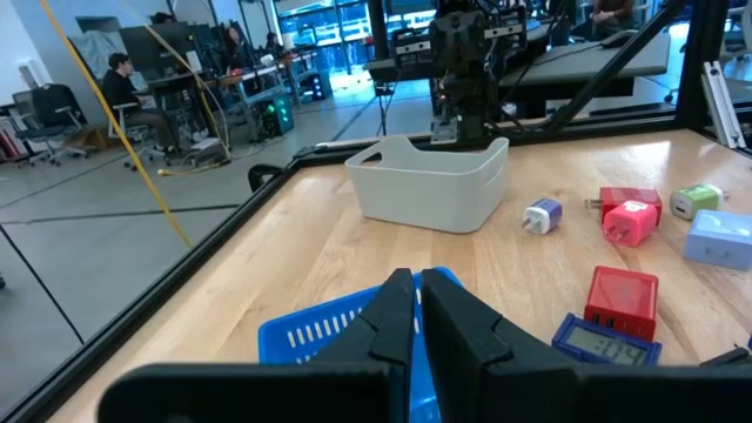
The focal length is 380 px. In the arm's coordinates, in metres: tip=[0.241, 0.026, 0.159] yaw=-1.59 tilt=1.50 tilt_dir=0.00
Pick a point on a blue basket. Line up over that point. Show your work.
Blue basket: at (294, 335)
Where the gripper would land: below the picture
Offset right in the picture ≈ -0.100 m
Offset up in the picture ≈ 0.138 m
Picture right, in the arm's axes = (cos(yaw), sin(yaw)) = (cos(-1.59), sin(-1.59)) = (-0.019, -1.000)
Picture up, in the arm's axes = (-sin(yaw), cos(yaw)) = (1.000, -0.019)
Move = offset right * picture right + offset up * picture up = -0.100 * (-0.019, -1.000) + 0.138 * (1.000, -0.019) = (0.140, 0.097) m
New position = tip + move = (0.241, 0.026) + (0.140, 0.097) = (0.381, 0.123) m
Distance to move = sqrt(0.140^2 + 0.097^2) = 0.170 m
Lined up already (within 0.02 m)? 0.170 >= 0.02, so no
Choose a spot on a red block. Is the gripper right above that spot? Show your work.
Red block: at (623, 297)
Where the gripper would land: below the picture
Offset right in the picture ≈ 0.156 m
Offset up in the picture ≈ 0.149 m
Picture right, in the arm's axes = (cos(yaw), sin(yaw)) = (cos(-1.59), sin(-1.59)) = (-0.019, -1.000)
Picture up, in the arm's axes = (-sin(yaw), cos(yaw)) = (1.000, -0.019)
Move = offset right * picture right + offset up * picture up = 0.156 * (-0.019, -1.000) + 0.149 * (1.000, -0.019) = (0.146, -0.159) m
New position = tip + move = (0.241, 0.026) + (0.146, -0.159) = (0.387, -0.133) m
Distance to move = sqrt(0.146^2 + (-0.159)^2) = 0.216 m
Lined up (within 0.02 m)? 0.216 >= 0.02, so no
